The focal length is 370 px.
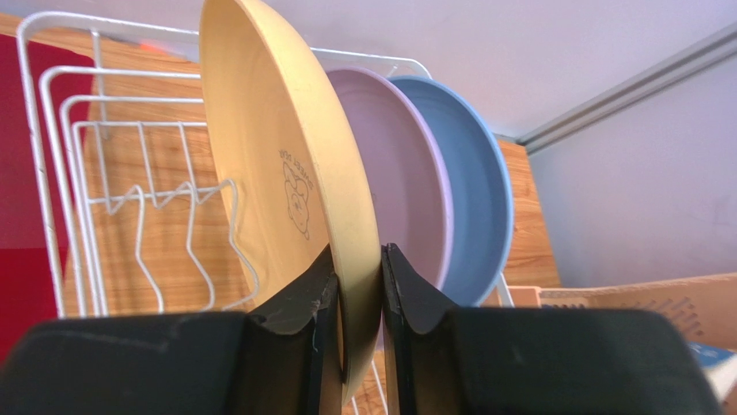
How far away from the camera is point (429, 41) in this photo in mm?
399

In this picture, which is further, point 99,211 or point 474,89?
point 474,89

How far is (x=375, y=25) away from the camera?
1.204 feet

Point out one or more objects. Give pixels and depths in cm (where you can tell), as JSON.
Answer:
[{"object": "upright cream plate", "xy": [259, 156], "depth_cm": 21.8}, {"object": "dish rack", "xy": [52, 116]}, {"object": "lavender plate", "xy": [409, 185], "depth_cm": 21.4}]

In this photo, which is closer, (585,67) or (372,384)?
(372,384)

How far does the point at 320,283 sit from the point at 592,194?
2.035 feet

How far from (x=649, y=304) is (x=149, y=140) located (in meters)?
0.652

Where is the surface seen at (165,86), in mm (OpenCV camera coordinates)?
(-182, -110, 339)

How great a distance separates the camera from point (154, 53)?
1.125 feet

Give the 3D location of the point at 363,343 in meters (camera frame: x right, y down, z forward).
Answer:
(0.000, 0.042, 0.113)

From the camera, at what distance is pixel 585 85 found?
0.530 m

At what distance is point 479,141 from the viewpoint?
0.241 m

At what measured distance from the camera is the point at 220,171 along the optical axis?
0.265m

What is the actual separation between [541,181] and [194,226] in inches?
22.70

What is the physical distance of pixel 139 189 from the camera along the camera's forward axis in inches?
11.61

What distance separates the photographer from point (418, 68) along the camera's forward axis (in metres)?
0.441

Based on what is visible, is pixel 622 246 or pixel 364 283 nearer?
pixel 364 283

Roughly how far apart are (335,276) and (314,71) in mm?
63
